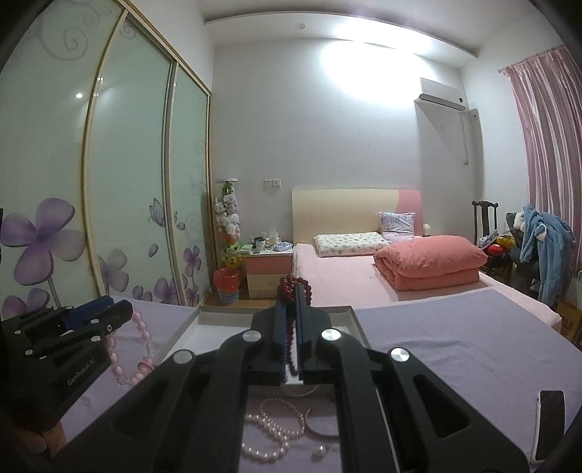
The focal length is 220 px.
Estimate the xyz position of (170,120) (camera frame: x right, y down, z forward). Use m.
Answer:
(-0.912, -0.883, 1.355)

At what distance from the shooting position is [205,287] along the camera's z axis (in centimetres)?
212.2

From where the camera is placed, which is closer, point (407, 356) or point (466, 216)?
point (407, 356)

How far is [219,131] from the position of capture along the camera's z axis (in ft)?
7.286

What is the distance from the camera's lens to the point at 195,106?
179.1 cm

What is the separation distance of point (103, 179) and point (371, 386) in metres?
1.264

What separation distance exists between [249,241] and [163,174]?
4.013ft

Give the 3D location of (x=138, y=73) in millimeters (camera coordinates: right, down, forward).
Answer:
(-967, -1043, 879)

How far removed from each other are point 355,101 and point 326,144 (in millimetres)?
658

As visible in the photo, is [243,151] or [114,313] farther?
[243,151]

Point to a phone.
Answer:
(549, 425)

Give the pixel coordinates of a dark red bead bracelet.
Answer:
(291,287)

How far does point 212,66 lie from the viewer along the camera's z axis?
2016mm

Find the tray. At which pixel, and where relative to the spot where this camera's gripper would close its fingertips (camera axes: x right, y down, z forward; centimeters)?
(354, 320), offset (12.1, 12.2, 26.3)

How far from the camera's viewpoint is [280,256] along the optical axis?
2058mm

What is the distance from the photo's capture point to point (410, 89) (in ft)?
6.705

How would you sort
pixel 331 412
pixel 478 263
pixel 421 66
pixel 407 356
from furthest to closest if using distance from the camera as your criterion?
pixel 421 66
pixel 478 263
pixel 331 412
pixel 407 356

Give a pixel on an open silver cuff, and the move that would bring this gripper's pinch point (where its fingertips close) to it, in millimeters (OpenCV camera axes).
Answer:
(320, 427), offset (34, 187, 61)

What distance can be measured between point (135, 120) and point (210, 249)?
1.566 meters

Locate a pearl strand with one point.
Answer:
(272, 425)

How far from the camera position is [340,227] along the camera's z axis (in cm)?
228.5

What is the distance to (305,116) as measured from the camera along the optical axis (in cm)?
218.0
